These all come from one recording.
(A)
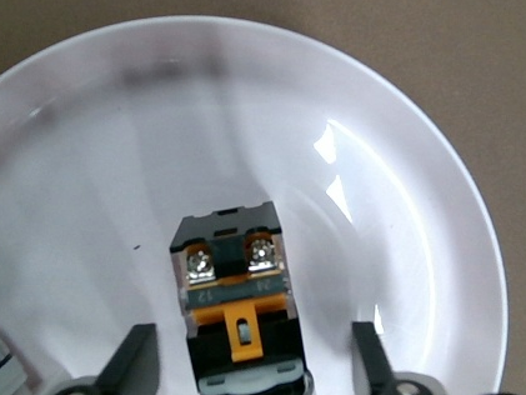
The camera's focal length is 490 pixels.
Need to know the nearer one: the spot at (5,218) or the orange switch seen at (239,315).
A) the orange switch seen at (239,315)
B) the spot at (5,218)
A)

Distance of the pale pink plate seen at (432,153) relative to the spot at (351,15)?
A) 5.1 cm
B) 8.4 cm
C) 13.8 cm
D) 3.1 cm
A)

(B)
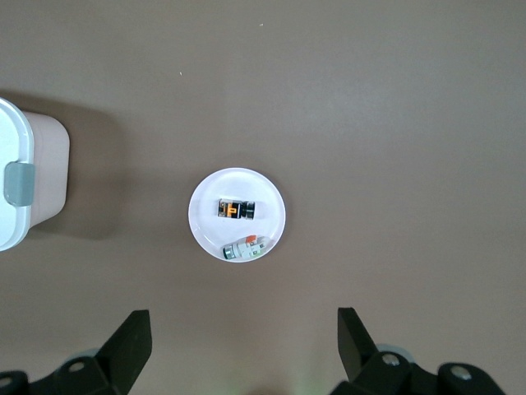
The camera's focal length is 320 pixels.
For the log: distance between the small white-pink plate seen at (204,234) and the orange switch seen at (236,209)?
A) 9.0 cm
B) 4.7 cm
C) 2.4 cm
A)

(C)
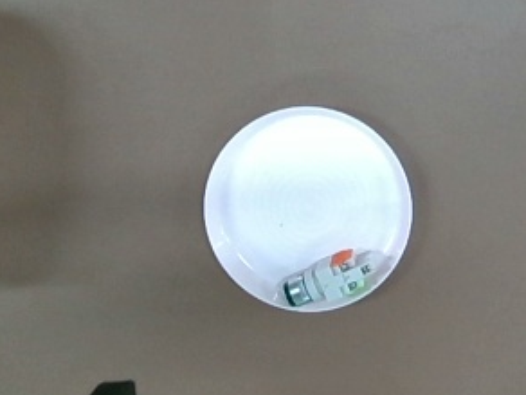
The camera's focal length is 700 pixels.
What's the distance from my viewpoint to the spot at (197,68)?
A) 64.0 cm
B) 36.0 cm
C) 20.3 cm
A)

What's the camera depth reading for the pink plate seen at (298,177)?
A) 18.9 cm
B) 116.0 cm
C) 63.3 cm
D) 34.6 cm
C)

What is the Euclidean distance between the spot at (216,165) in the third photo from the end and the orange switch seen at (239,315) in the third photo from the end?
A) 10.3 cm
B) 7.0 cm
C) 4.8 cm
C)

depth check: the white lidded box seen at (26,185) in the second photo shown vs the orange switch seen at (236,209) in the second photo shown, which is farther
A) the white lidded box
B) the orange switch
B)

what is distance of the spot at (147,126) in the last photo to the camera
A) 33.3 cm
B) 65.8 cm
B)

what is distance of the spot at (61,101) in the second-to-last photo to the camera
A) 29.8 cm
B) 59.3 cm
B)

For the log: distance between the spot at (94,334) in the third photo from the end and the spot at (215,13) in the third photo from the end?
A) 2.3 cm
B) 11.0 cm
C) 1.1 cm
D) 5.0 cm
B)

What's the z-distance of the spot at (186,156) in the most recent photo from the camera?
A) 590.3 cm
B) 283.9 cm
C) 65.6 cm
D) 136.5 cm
C)

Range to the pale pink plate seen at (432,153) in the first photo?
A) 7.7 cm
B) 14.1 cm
B)

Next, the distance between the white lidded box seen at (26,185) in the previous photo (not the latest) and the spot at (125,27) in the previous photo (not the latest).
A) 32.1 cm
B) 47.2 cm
A)

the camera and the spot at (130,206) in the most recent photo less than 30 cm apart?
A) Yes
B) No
B)

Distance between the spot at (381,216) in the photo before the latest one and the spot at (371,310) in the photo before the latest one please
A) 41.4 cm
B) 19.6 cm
B)

